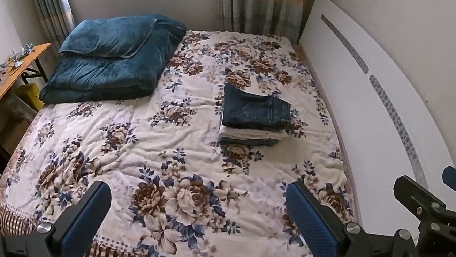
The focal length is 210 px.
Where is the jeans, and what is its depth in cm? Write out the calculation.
Pixel: (244, 110)
Edges: (223, 104), (290, 109)
Span in the image = √((290 − 223)² + (109 − 104)²) = 67 px
Physical span ≈ 27.9 cm
Depth = focal length × physical span / span in the image = 210 × 27.9 / 67 = 87.4 cm
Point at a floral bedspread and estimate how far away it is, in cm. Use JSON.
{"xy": [196, 233], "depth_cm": 64.3}
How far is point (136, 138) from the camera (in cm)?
92.1
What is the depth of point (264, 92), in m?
1.076
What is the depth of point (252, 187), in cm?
74.2
